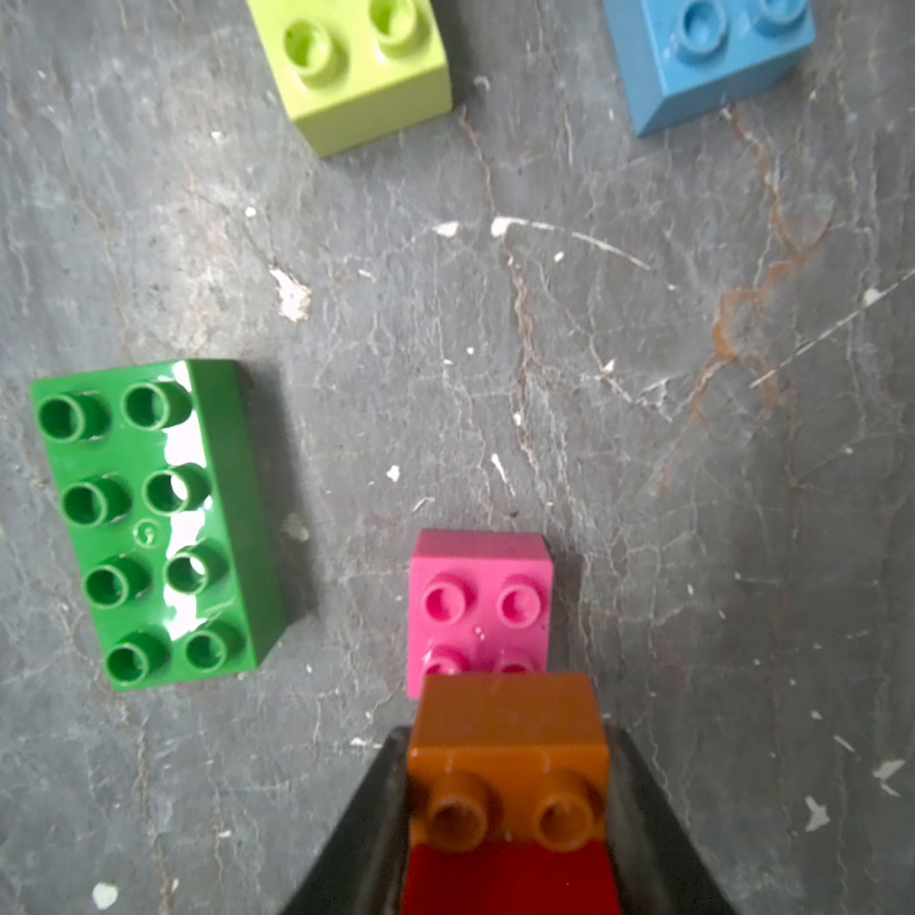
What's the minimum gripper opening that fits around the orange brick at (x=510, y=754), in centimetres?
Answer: 3.2 cm
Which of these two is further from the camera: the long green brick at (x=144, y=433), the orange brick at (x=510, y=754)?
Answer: The long green brick
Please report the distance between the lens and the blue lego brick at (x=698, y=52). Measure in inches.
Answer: 3.8 in
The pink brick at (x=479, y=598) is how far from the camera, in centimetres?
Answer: 11.4 cm
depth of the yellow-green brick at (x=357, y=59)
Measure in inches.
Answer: 3.7 in
